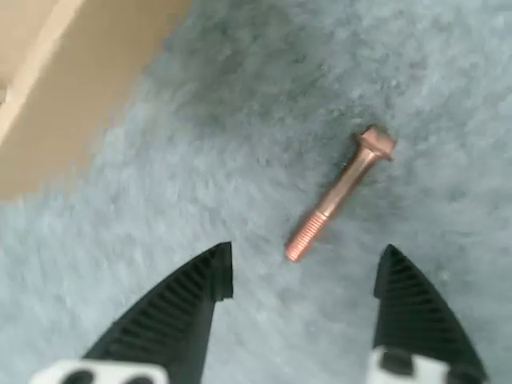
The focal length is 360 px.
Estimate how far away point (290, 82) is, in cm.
17.1
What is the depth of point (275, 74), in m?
0.171
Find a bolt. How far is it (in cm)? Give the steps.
Location: (341, 193)
Edge pixels: (288, 240), (385, 134)
Size in the image = sqrt((385 - 288)^2 + (240 - 134)^2) = 144 px
Real size: about 6.9 cm
Depth = focal length * real size / size in the image = 360 * 6.9 / 144 = 17.2 cm
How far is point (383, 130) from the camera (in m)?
0.170
